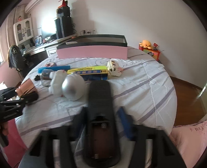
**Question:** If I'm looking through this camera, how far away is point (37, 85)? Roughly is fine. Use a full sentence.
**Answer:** Relative to the camera, point (37, 85) sits at a depth of 7 inches.

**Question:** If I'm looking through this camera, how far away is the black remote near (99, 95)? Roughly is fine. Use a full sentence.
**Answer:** Relative to the camera, the black remote near (99, 95) sits at a depth of 5 inches.

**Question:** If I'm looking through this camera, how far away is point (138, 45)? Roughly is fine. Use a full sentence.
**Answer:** Relative to the camera, point (138, 45) sits at a depth of 42 inches.

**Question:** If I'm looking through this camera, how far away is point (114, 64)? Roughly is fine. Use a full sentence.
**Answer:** Relative to the camera, point (114, 64) sits at a depth of 7 inches.

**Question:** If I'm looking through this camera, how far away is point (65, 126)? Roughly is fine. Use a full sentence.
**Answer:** Relative to the camera, point (65, 126) sits at a depth of 3 inches.

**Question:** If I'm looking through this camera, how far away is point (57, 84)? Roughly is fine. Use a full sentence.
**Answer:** Relative to the camera, point (57, 84) sits at a depth of 5 inches.

